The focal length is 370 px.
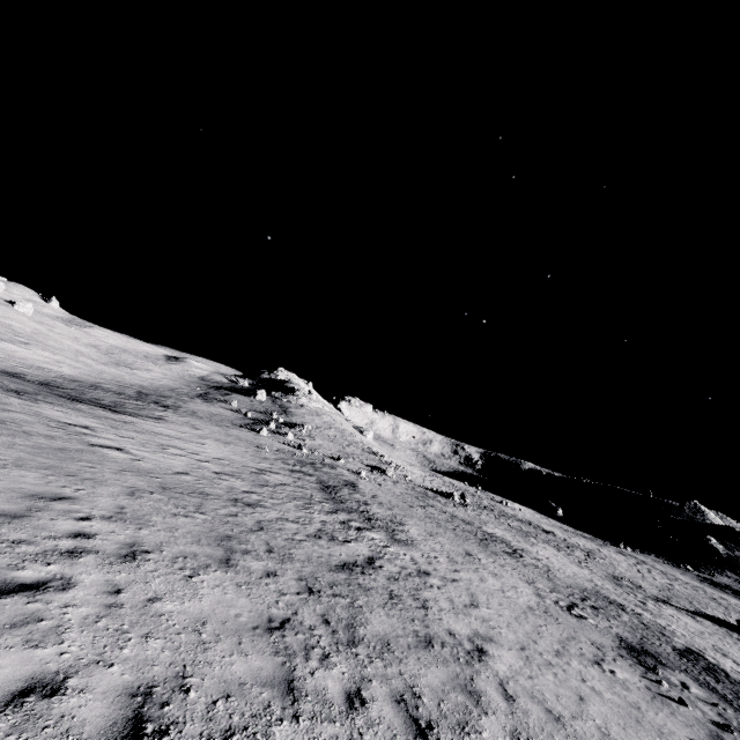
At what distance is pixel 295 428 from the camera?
237 ft

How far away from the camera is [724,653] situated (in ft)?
67.4

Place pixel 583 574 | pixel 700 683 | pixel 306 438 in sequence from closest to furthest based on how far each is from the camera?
pixel 700 683
pixel 583 574
pixel 306 438

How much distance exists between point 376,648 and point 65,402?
2378 cm

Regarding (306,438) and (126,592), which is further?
(306,438)

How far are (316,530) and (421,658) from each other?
7898 millimetres

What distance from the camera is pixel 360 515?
72.4 ft

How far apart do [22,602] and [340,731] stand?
449cm

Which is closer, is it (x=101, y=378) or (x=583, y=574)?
(x=583, y=574)

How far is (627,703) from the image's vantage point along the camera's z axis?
32.4 ft

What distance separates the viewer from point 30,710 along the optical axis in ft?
11.4

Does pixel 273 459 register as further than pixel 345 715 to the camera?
Yes

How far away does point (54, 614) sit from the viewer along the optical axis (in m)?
4.84

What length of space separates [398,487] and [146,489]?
133ft

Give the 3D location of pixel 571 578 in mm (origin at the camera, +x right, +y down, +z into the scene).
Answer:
(14851, 15362, 27234)

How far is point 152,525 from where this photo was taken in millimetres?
9062

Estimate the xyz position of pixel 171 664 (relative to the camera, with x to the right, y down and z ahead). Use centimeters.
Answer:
(-258, 383, 481)

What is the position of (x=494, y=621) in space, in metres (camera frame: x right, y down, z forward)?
(4.17, 8.44, 12.41)

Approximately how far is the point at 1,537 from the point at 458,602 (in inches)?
496

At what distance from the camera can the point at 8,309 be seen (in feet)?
232

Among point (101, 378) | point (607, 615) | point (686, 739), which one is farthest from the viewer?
point (101, 378)

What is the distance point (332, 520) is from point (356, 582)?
7039mm

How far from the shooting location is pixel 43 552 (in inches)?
240
